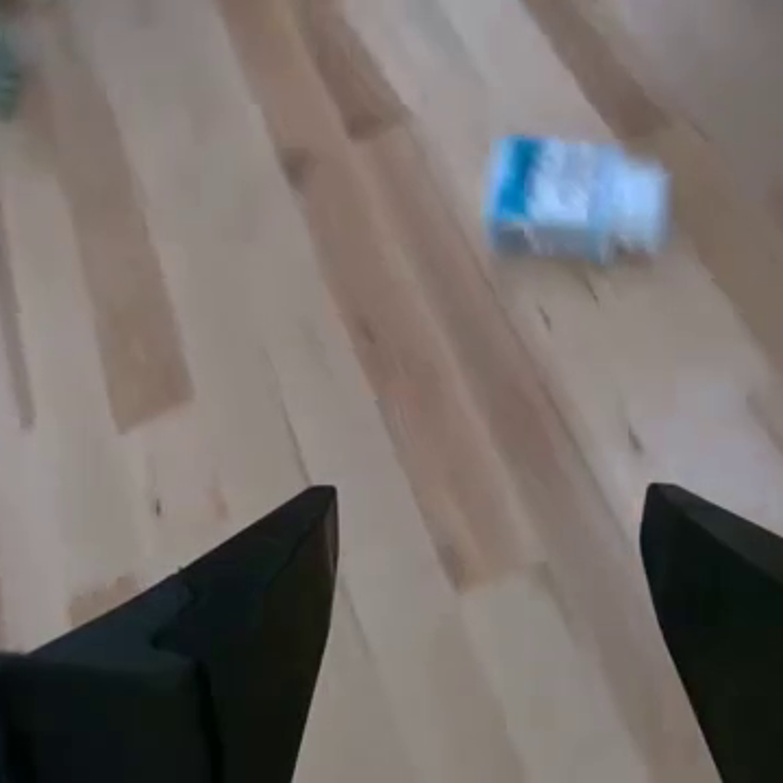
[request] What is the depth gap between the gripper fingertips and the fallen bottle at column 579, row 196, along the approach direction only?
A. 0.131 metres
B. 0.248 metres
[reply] B. 0.248 metres
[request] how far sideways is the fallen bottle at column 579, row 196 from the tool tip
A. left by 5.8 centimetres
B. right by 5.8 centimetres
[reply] B. right by 5.8 centimetres
